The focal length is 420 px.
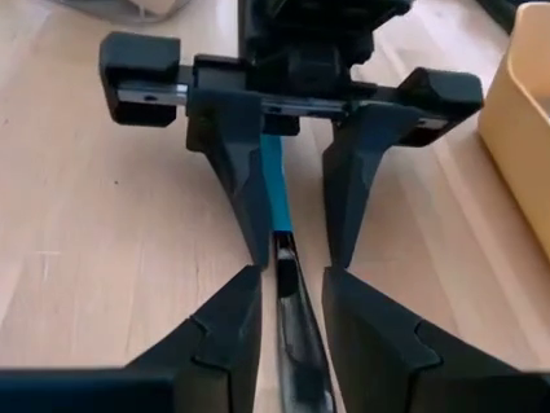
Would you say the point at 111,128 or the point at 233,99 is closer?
the point at 233,99

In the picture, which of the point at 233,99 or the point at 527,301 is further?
the point at 527,301

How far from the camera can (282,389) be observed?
151 mm

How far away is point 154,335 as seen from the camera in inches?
6.30

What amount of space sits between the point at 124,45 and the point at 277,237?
110mm

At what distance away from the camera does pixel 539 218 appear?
0.232 meters

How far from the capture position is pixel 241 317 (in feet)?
0.243

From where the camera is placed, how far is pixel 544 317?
20.3 cm

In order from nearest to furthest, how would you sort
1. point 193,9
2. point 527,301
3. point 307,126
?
point 527,301
point 307,126
point 193,9

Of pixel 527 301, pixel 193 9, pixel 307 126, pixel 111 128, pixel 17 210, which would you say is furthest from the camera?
pixel 193 9

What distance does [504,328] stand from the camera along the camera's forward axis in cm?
19.5

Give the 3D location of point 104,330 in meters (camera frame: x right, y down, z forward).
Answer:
(-0.066, 0.048, 0.157)

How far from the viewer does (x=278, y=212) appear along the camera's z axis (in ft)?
0.671

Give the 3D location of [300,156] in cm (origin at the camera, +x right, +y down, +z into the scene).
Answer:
(1.5, -3.0, 25.1)

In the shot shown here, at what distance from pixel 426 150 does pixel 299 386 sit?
0.609ft

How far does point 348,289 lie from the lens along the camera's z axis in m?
0.090

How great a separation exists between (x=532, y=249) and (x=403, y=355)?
20.9 cm

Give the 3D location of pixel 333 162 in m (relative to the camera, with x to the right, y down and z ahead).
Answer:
(0.029, -0.022, 0.216)

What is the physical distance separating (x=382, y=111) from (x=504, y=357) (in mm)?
123

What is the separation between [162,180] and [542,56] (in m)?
0.258

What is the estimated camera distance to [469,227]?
236mm

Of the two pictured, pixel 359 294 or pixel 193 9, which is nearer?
pixel 359 294

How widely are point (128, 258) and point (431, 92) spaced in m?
0.167
